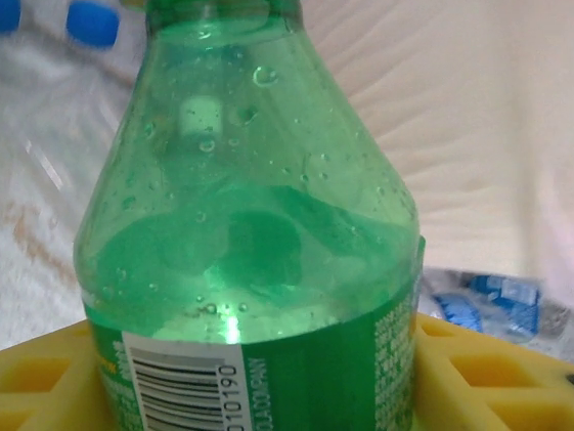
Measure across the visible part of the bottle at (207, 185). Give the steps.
Physical size ≈ 5.2 cm
Opposite edges: (96, 185), (404, 185)
Size in pixels = 404 - 96 = 308 px
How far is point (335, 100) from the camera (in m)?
0.066
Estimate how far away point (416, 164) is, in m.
0.167
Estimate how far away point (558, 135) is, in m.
0.116
